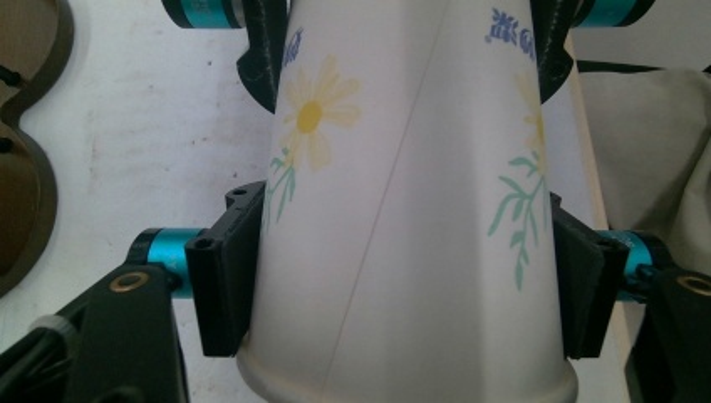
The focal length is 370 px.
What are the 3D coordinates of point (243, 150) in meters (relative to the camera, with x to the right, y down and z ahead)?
(-0.060, -0.028, 0.196)

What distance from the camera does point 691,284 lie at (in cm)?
6.4

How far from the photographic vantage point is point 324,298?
0.176 ft

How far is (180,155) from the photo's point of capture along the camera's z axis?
19.6 cm

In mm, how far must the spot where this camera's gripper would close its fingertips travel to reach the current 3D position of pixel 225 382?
122

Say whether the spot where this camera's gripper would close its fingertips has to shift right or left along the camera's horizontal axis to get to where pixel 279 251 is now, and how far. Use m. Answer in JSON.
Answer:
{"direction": "left", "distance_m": 0.022}

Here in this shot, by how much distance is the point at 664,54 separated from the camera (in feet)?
2.44

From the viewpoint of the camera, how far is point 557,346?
0.06m

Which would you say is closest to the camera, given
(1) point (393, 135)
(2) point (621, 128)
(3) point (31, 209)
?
(1) point (393, 135)

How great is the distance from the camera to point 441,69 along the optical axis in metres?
0.05

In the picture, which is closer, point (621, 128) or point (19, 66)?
point (19, 66)

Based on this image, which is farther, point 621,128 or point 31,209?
point 621,128

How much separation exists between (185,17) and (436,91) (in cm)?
6.3

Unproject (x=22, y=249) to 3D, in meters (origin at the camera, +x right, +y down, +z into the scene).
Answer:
(-0.164, 0.023, 0.178)

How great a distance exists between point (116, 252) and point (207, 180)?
59 mm

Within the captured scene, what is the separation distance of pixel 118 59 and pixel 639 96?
419 mm

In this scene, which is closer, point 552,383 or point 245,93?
point 552,383

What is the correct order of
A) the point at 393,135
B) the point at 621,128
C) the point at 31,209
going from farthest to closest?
the point at 621,128, the point at 31,209, the point at 393,135

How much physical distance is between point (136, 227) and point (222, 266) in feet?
0.50

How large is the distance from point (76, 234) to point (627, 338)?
0.28 meters

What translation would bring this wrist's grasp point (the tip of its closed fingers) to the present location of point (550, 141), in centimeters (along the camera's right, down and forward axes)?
(9.4, -3.9, 8.0)

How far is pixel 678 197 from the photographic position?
323mm

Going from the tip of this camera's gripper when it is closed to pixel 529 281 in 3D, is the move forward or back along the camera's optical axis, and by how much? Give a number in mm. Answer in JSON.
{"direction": "back", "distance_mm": 57}

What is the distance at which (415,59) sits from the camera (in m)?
0.05

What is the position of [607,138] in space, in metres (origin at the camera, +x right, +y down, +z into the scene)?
(0.232, -0.058, 0.332)

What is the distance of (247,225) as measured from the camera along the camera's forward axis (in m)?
0.08

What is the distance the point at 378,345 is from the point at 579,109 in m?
0.20
